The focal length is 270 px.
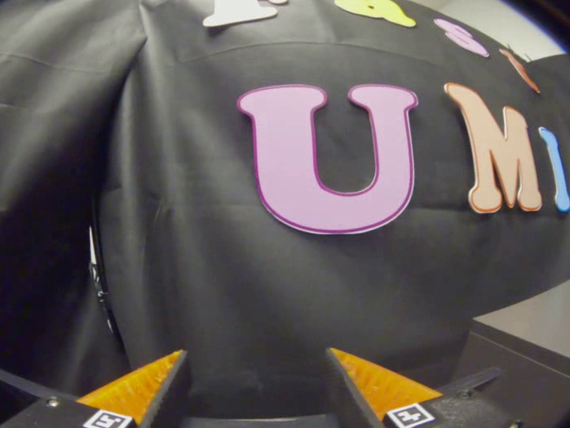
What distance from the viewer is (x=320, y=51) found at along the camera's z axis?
0.429 m

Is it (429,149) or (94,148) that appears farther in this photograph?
(429,149)

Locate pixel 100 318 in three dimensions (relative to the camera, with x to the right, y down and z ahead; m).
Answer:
(-0.272, 0.169, 0.296)

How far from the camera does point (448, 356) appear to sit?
411mm

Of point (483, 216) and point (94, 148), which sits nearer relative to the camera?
point (94, 148)

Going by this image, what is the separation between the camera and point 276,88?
16.94 inches

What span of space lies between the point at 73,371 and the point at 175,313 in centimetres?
20.6

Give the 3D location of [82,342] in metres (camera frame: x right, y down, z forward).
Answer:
(-0.281, 0.196, 0.249)

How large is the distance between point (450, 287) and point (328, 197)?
12.02 inches

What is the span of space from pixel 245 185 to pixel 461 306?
0.492 metres

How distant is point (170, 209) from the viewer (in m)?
0.413

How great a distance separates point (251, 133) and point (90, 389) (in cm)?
53.3

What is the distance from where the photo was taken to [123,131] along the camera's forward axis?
12.96 inches

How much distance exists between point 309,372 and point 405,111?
569 mm

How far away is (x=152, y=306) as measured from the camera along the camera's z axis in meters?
0.316

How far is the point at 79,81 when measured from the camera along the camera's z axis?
24.3 centimetres

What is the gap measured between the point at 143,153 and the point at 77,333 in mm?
324

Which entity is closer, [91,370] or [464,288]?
[91,370]

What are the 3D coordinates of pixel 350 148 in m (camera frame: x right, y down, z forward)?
(0.109, -0.127, 0.427)

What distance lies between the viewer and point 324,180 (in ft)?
1.413

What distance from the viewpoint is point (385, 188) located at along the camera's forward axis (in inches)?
16.44
